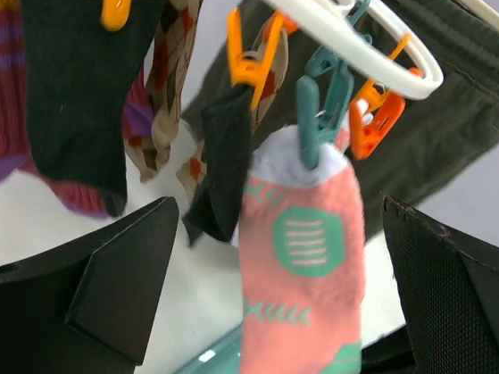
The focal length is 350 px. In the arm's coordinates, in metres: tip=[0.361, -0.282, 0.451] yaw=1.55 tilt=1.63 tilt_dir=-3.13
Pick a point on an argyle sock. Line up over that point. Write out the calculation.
Argyle sock: pixel (175, 53)
Spot straight below the gripper: below the picture
Error right in the picture ≈ -0.068 m
Error up in the picture ≈ 0.173 m
Picture right, in the arm's axes = (cos(yaw), sin(yaw)) = (cos(1.55), sin(1.55)) = (0.021, 1.000)
Picture up, in the arm's axes = (-sin(yaw), cos(yaw)) = (-1.000, 0.021)
Move = error right × picture right + error up × picture up = -0.068 × (0.021, 1.000) + 0.173 × (-1.000, 0.021) = (-0.174, -0.064) m
Goal = tip + move = (0.361, -0.282) + (-0.174, -0.064) = (0.187, -0.346) m
Distance to move = √((-0.174)² + (-0.064)²) = 0.185 m
Lined up before moving (within 0.02 m)? 0.185 ≥ 0.02, so no
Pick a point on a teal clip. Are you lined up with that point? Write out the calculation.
Teal clip: pixel (315, 120)
Spot straight below the gripper: below the picture
Error right in the picture ≈ 0.020 m
Error up in the picture ≈ 0.058 m
Picture right, in the arm's axes = (cos(yaw), sin(yaw)) = (cos(1.55), sin(1.55)) = (0.021, 1.000)
Picture up, in the arm's axes = (-sin(yaw), cos(yaw)) = (-1.000, 0.021)
Move = error right × picture right + error up × picture up = 0.020 × (0.021, 1.000) + 0.058 × (-1.000, 0.021) = (-0.058, 0.021) m
Goal = tip + move = (0.361, -0.282) + (-0.058, 0.021) = (0.303, -0.261) m
Distance to move = √((-0.058)² + 0.021²) = 0.062 m
Lined up (within 0.02 m)? 0.062 ≥ 0.02, so no
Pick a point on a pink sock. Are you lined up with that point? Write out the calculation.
Pink sock: pixel (304, 249)
Spot straight below the gripper: below the picture
Error right in the picture ≈ 0.048 m
Error up in the picture ≈ 0.023 m
Picture right, in the arm's axes = (cos(yaw), sin(yaw)) = (cos(1.55), sin(1.55)) = (0.021, 1.000)
Picture up, in the arm's axes = (-sin(yaw), cos(yaw)) = (-1.000, 0.021)
Move = error right × picture right + error up × picture up = 0.048 × (0.021, 1.000) + 0.023 × (-1.000, 0.021) = (-0.022, 0.048) m
Goal = tip + move = (0.361, -0.282) + (-0.022, 0.048) = (0.339, -0.234) m
Distance to move = √((-0.022)² + 0.048²) = 0.053 m
Lined up (within 0.02 m)? 0.053 ≥ 0.02, so no
